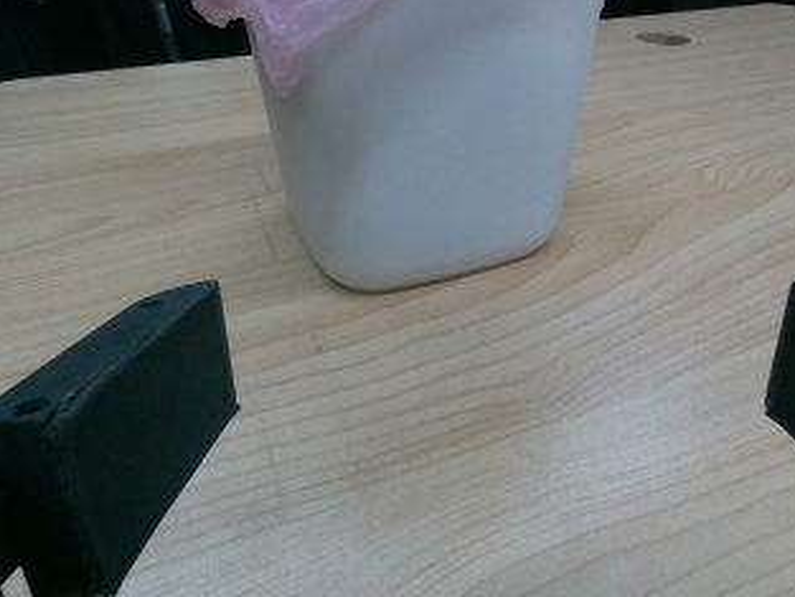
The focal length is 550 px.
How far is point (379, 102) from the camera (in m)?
0.157
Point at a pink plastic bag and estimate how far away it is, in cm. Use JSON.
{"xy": [288, 24], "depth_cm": 12.5}
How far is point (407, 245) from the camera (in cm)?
19.2
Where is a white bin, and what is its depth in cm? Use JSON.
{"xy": [425, 120], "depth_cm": 16.5}
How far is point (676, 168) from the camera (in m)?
0.294
